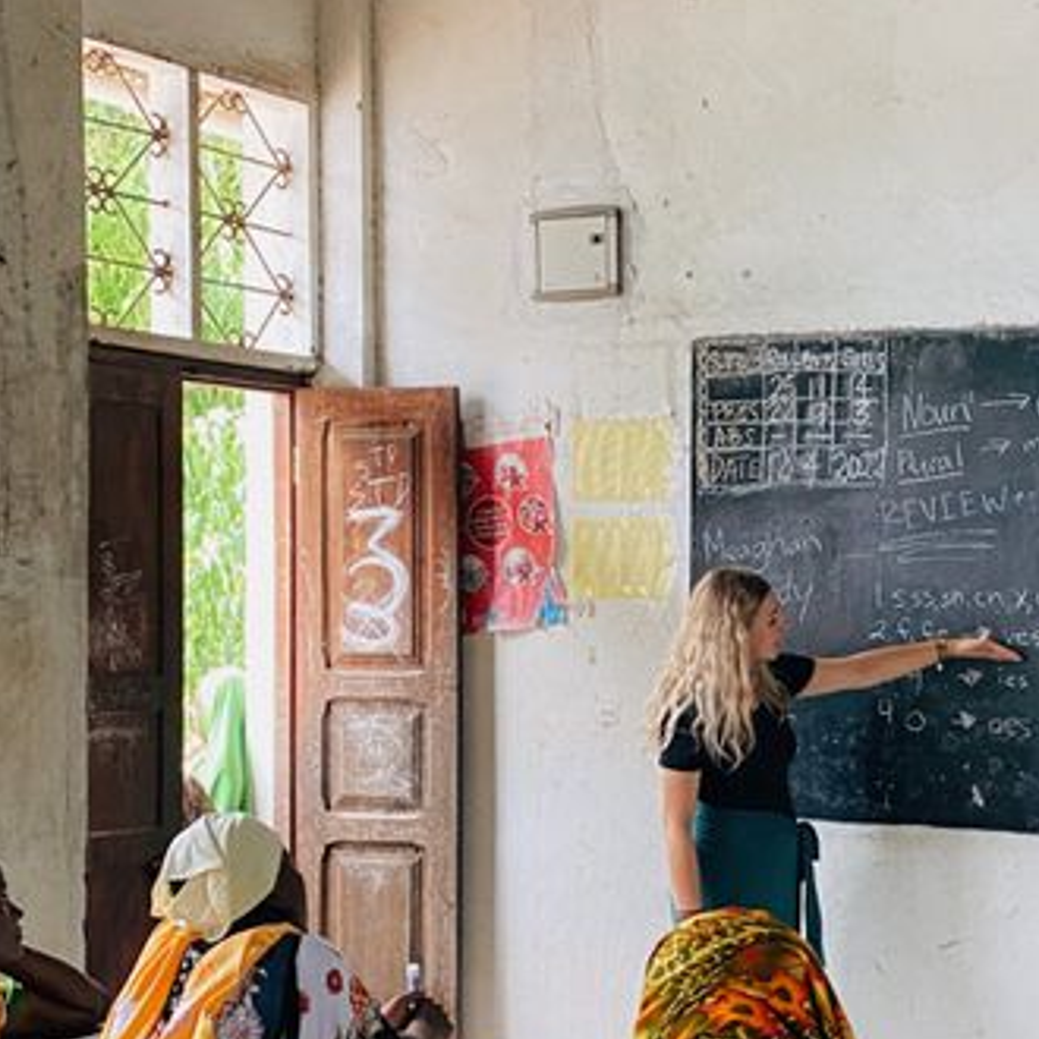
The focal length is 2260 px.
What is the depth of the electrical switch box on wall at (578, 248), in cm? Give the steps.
Opposite edges: (579, 205), (579, 304)
Actual size ≈ 24.1 cm
Size in pixels = 304 - 205 = 99 px
Distance = focal length × actual size / size in pixels = 2260 × 24.1 / 99 = 550.2 cm
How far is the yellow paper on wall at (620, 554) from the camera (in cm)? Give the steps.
Opposite edges: (564, 559), (675, 559)
Actual size ≈ 27.4 cm
Size in pixels = 675 - 564 = 111 px
Distance = focal length × actual size / size in pixels = 2260 × 27.4 / 111 = 557.9 cm
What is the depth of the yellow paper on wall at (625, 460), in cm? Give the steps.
Opposite edges: (563, 460), (675, 460)
Actual size ≈ 27.6 cm
Size in pixels = 675 - 563 = 112 px
Distance = focal length × actual size / size in pixels = 2260 × 27.6 / 112 = 556.9 cm
